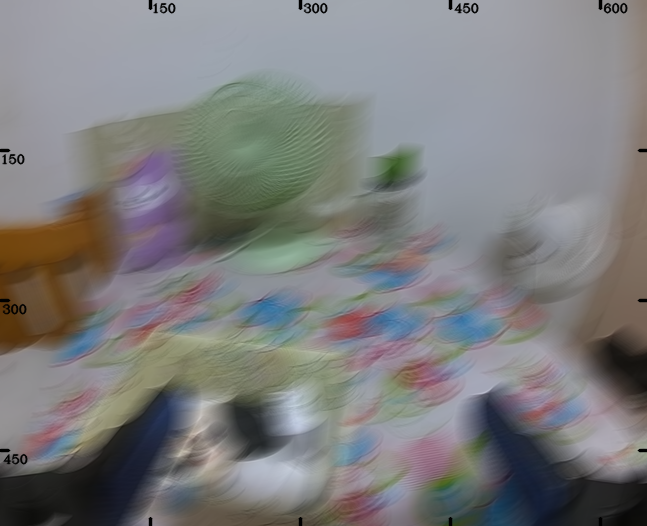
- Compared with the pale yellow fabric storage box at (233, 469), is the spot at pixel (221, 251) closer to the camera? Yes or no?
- No.
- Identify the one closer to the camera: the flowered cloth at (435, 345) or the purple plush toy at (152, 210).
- The flowered cloth.
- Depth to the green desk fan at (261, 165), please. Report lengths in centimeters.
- 47.9 cm.
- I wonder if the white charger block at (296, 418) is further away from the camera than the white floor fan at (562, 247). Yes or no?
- No.
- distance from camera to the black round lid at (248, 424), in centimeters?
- 26.8 cm.
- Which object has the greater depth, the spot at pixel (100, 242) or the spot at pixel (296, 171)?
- The spot at pixel (100, 242).
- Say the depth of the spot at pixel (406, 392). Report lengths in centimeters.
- 36.0 cm.
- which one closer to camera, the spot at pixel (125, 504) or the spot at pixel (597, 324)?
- The spot at pixel (125, 504).
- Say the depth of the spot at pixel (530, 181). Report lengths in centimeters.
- 86.9 cm.
